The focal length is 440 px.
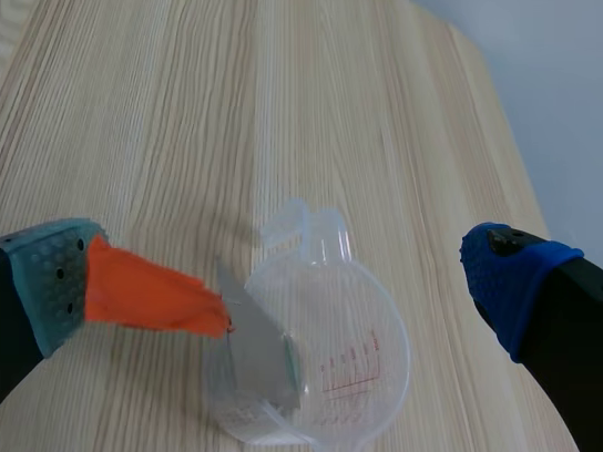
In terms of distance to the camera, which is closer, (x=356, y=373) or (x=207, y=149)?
(x=356, y=373)

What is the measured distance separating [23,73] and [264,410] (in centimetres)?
26.4

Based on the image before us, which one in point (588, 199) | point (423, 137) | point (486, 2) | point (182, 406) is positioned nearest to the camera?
point (182, 406)

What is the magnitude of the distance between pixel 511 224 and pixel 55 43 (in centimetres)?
47.2

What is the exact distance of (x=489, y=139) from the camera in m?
0.567

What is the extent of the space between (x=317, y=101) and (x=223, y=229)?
0.184 m

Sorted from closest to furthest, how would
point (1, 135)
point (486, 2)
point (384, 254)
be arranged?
point (1, 135) → point (384, 254) → point (486, 2)

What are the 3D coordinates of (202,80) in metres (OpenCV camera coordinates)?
(-0.081, -0.120, 0.361)

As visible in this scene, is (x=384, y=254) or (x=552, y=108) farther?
(x=552, y=108)

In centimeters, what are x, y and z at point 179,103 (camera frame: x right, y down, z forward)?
(-9.3, -9.4, 33.7)

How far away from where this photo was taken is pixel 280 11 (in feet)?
1.520

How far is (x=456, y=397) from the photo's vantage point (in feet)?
1.090

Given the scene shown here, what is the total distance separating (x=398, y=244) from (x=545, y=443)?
21.3 cm

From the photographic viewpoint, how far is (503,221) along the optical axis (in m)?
0.489

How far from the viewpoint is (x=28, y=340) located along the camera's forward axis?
0.292 feet

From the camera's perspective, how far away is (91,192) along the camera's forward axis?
0.272 metres

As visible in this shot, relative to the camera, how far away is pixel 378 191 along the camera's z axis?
40.3cm

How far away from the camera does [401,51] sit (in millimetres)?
557

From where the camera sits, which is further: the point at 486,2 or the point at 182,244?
the point at 486,2

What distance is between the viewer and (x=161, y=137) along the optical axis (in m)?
0.314

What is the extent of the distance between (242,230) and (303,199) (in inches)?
2.57

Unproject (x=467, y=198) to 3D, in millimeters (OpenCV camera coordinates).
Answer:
(184, -30, 471)

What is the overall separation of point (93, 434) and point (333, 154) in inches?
10.97
